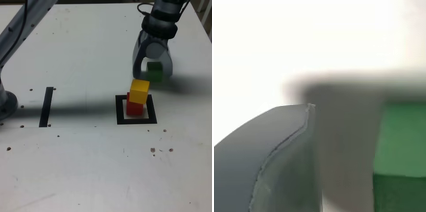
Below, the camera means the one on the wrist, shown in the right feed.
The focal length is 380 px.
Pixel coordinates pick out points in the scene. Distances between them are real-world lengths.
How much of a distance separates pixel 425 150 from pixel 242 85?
79mm

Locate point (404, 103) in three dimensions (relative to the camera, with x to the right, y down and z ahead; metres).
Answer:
(0.031, -0.001, 0.139)

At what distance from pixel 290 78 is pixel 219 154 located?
2.35 inches

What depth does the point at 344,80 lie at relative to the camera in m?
0.14

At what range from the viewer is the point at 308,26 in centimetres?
13.4

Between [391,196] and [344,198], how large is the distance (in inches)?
2.77

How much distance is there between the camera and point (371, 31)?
129 mm

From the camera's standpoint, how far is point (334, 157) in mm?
164

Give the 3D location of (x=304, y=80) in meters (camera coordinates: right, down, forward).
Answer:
(-0.006, -0.010, 0.146)

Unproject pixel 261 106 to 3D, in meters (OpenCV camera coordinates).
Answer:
(-0.024, 0.000, 0.158)

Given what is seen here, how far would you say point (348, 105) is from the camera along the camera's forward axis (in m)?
0.15

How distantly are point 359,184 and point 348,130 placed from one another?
0.03 m

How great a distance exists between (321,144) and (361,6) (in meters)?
0.06

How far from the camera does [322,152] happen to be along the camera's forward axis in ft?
0.54

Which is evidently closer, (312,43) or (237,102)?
(312,43)

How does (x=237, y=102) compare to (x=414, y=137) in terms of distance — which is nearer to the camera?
(x=414, y=137)

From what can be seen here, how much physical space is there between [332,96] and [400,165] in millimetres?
47

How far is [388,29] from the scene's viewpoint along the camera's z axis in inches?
5.02

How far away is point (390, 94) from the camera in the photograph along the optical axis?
141mm

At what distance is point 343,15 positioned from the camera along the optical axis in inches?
5.06
